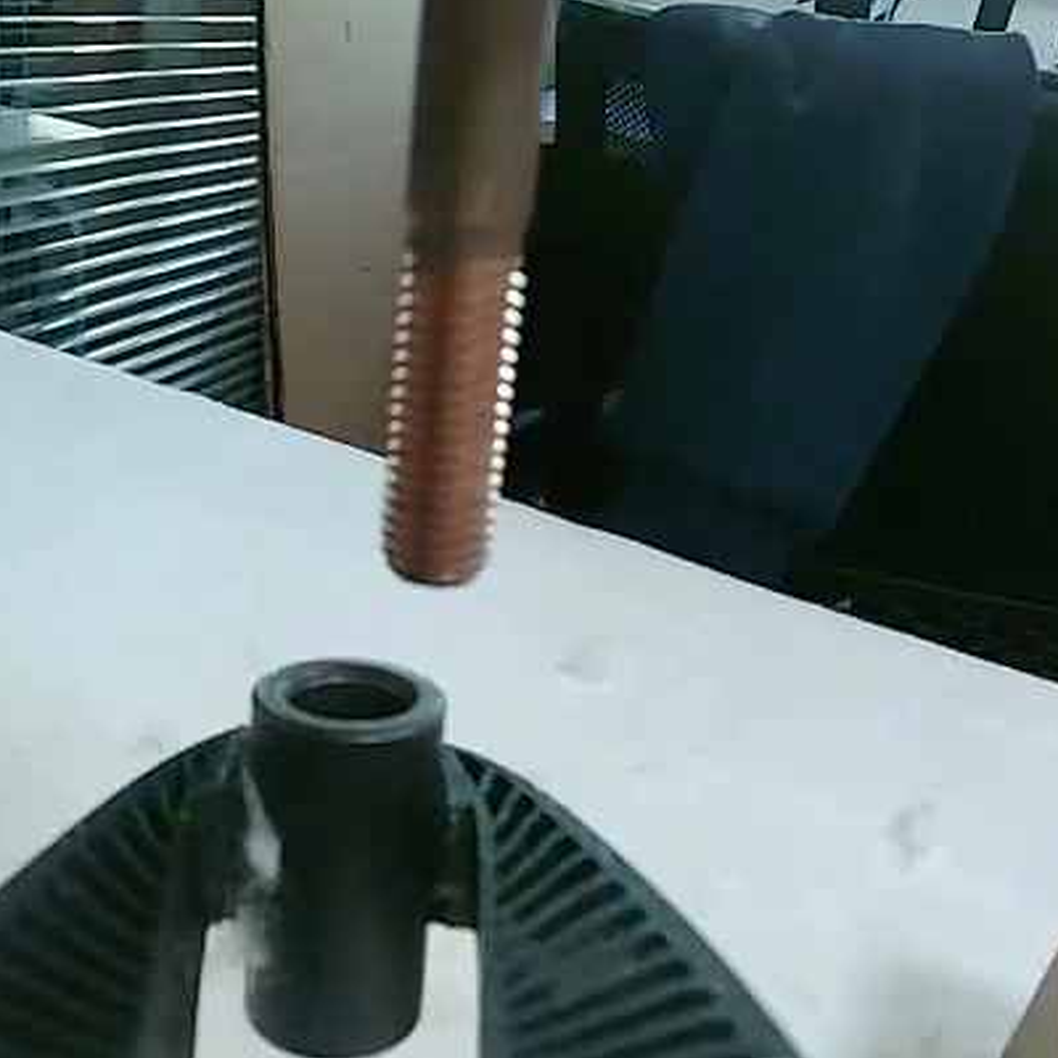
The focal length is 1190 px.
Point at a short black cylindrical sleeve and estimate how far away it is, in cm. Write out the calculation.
Location: (347, 903)
Edge pixels: (343, 662), (348, 1056)
Span in the image = √((348 - 343)² + (1056 - 662)²) = 394 px
Real span ≈ 4.2 cm
Depth = focal length × real span / span in the image = 1190 × 4.2 / 394 = 12.7 cm
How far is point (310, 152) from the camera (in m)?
1.18
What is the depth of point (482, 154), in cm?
8.7
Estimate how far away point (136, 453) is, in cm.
51.4
